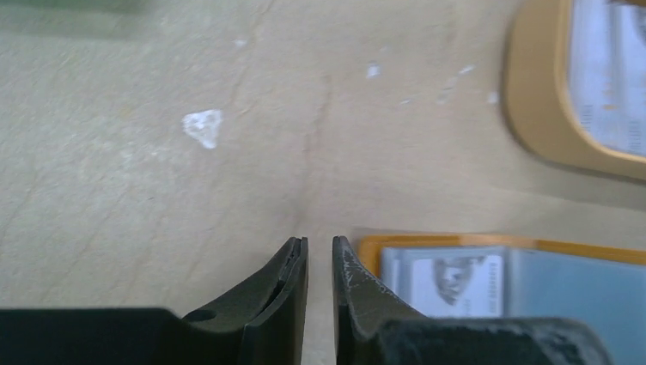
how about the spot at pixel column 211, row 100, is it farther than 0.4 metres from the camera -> no
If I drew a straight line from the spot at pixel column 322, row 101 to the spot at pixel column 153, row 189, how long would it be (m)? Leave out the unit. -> 0.085
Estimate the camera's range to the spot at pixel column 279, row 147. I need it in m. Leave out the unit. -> 0.172
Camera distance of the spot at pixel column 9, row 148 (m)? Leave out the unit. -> 0.148
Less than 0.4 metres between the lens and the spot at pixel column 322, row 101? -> yes
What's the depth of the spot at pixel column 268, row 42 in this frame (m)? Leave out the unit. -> 0.172
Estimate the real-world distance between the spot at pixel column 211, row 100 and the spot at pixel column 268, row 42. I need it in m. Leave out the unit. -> 0.038
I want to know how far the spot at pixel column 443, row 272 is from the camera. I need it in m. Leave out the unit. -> 0.173
